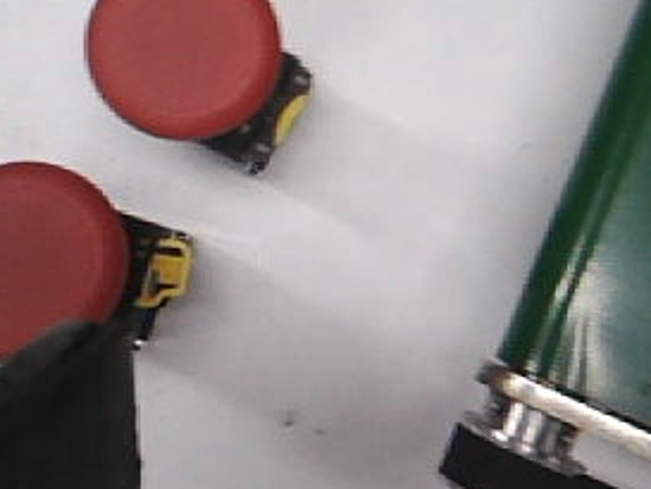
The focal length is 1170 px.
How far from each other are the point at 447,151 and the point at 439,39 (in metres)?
0.030

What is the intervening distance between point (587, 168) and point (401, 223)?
75mm

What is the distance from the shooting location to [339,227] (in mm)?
304

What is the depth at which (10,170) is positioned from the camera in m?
0.235

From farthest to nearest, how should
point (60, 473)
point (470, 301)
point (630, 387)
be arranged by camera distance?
point (470, 301) > point (630, 387) > point (60, 473)

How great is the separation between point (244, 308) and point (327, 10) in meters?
0.081

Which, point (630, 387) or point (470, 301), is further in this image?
point (470, 301)

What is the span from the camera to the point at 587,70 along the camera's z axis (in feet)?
0.993

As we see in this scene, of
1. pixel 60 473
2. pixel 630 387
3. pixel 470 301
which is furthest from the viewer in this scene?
pixel 470 301

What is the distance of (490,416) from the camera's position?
0.771 feet

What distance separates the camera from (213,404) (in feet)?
0.997

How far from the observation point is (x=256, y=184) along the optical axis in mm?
306

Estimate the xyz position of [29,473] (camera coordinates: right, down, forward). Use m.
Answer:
(-0.022, 0.017, 0.097)

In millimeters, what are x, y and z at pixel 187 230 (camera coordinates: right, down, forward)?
(-35, -4, 306)

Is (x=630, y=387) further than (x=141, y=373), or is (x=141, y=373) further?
(x=141, y=373)

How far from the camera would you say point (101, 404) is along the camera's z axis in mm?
113

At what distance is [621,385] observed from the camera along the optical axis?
0.230 metres

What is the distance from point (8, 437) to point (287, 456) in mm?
213

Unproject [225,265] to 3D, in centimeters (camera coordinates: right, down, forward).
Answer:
(-2.5, 0.5, 30.5)

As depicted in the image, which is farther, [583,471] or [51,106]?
[51,106]

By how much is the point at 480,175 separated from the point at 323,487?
8.8cm

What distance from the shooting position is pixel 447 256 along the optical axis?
0.991 ft

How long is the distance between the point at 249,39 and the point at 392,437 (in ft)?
0.384
